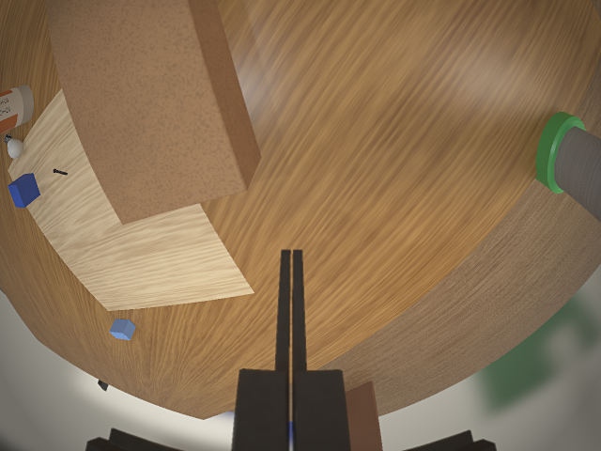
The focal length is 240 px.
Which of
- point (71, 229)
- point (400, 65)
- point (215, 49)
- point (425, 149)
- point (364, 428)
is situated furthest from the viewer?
point (364, 428)

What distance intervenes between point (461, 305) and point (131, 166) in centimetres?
201.3

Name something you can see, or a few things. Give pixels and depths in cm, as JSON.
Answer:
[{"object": "box", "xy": [154, 101], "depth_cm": 9.4}, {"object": "block", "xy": [122, 329], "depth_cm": 29.3}, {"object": "cube", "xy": [29, 191], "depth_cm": 15.7}]

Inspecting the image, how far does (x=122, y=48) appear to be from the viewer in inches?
2.96

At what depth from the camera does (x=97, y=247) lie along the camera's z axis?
0.22m

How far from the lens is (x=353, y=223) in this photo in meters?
0.20

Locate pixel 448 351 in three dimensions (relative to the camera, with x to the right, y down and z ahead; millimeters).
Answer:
(1554, 1327, 1999)

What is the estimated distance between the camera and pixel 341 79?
140mm

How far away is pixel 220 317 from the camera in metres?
0.29

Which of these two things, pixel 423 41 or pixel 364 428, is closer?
pixel 423 41

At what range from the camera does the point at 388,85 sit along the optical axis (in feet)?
0.46

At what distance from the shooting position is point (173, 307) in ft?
0.92

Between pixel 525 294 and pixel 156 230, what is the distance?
268.5 cm

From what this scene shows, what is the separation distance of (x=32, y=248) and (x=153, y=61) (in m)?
0.43

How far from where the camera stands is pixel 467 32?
10.9cm

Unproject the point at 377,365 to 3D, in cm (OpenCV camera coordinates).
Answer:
(73.4, 133.8, 200.1)

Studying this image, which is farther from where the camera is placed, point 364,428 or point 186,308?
point 364,428

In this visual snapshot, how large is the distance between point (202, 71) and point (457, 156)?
19.2 cm
